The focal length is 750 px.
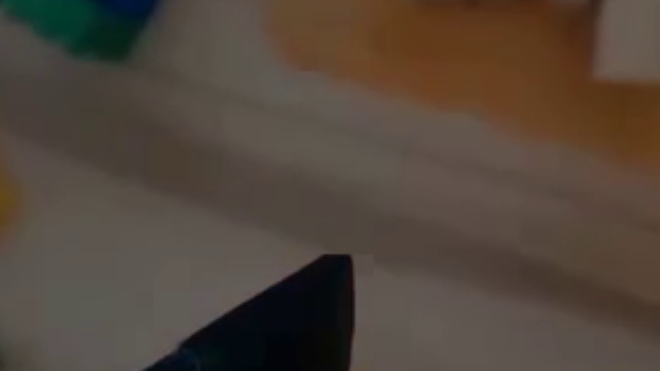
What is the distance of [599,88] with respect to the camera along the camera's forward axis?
0.27 meters

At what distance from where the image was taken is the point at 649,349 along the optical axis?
260 mm

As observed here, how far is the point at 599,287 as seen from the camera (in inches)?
10.50

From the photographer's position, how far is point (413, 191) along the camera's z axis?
0.966 ft

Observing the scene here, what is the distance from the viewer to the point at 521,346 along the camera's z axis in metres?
0.28

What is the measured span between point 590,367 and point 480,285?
0.05 metres

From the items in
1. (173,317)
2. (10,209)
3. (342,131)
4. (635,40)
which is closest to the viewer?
(635,40)

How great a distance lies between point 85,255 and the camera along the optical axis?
352 millimetres

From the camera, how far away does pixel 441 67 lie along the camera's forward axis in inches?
11.43

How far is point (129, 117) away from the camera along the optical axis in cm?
34.5

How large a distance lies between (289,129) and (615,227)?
0.14 meters

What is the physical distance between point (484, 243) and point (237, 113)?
0.12 m

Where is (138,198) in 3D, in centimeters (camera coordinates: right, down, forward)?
(-8.1, 0.5, 34.2)

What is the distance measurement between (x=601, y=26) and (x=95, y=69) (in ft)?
0.74

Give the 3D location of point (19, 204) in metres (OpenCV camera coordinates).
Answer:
(-0.139, 0.008, 0.366)

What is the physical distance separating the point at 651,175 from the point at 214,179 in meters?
0.18

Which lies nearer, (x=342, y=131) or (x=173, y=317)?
(x=342, y=131)

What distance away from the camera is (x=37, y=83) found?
36.3cm

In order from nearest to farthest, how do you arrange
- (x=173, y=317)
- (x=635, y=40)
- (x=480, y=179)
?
(x=635, y=40) < (x=480, y=179) < (x=173, y=317)

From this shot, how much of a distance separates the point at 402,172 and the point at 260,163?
0.204 ft

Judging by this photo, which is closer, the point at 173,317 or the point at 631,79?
the point at 631,79

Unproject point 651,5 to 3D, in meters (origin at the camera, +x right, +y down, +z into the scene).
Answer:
(0.105, -0.059, 0.229)
